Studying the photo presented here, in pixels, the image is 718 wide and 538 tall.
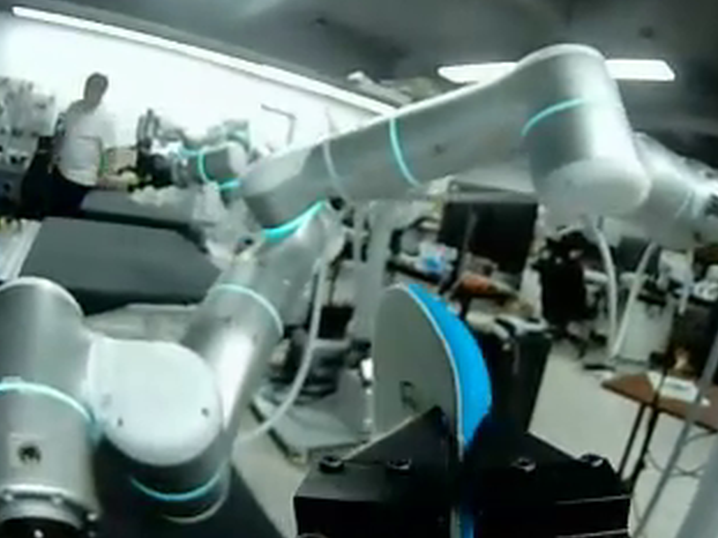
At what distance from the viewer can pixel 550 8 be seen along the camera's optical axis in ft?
10.37

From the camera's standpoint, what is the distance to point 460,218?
2.37 metres

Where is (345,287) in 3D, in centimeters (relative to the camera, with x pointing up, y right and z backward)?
(-8.7, -6.6, -230.2)

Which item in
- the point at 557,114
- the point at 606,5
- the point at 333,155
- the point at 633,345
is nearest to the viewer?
the point at 557,114

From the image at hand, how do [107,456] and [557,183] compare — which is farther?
[557,183]

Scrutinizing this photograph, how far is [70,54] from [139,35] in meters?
0.69

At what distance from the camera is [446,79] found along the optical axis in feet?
15.02

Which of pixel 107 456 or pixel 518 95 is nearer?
pixel 107 456

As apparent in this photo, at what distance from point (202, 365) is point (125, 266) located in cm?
133.1

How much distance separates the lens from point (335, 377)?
6.917 feet

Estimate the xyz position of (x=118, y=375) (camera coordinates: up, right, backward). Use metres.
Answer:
(-0.080, -0.184, -0.332)

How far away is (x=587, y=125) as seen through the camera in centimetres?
44.1

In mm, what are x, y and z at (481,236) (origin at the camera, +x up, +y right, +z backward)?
(155, 587, -2300)

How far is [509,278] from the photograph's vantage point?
7.392 ft

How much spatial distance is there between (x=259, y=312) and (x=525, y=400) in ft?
6.37

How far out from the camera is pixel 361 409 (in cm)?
194.3

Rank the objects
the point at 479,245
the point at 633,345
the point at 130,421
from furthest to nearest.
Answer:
the point at 633,345 > the point at 479,245 > the point at 130,421

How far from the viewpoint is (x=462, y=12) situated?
361.2cm

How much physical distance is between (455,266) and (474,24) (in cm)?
261.8

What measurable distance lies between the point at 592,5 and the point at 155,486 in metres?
3.83

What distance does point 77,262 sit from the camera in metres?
1.41

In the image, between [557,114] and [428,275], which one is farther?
[428,275]

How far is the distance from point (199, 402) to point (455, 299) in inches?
79.48
